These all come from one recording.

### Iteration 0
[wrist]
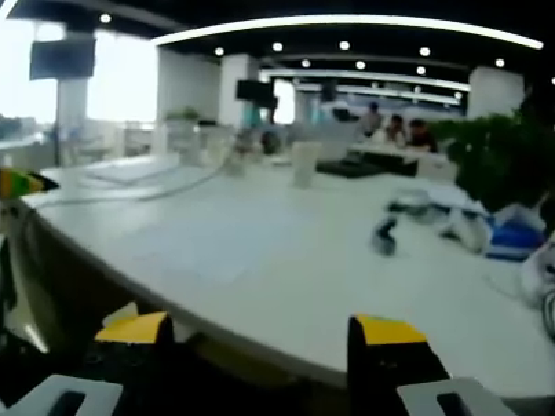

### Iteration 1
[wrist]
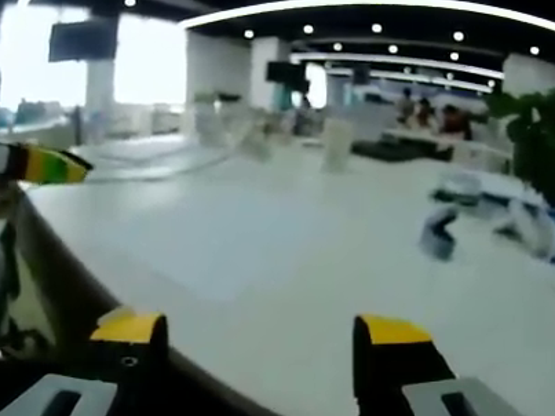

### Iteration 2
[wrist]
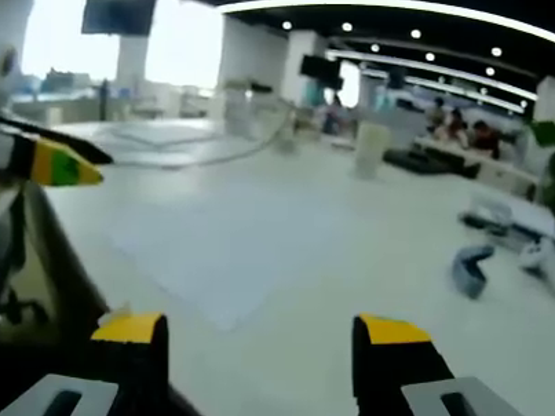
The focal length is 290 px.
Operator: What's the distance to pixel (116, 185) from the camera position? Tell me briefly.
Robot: About 0.39 meters.
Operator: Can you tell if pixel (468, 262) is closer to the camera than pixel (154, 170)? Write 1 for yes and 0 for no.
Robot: 1
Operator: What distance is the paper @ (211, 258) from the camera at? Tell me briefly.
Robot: Maybe 0.27 meters.
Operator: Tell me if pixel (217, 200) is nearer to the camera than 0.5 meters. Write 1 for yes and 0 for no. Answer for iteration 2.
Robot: 1
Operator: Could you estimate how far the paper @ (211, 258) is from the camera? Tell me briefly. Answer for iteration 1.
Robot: 0.29 meters, roughly.
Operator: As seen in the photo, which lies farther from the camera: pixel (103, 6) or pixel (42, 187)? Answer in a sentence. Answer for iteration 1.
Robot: It would be pixel (103, 6).
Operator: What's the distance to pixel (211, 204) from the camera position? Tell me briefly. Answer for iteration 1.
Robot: Somewhere near 0.44 meters.
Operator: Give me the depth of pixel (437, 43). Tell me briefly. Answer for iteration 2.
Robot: Looks like 4.52 meters.
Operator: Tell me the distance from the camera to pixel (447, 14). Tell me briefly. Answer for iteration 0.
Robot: Estimated at 3.00 meters.
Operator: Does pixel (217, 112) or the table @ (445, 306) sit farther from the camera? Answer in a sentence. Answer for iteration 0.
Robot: Pixel (217, 112) is farther.
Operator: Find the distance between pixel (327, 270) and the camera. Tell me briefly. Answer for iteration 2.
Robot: Roughly 0.29 meters.
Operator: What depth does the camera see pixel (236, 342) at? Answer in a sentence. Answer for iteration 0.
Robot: I'd say 0.25 meters.
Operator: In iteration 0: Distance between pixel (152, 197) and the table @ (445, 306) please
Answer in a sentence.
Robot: The distance is about 0.61 meters.
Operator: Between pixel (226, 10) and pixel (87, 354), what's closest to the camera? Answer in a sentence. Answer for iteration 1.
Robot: Pixel (87, 354) is closer.
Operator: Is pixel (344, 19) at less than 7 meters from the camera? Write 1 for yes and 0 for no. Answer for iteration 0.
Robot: 1
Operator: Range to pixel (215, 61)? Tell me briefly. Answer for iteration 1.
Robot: Estimated at 5.39 meters.
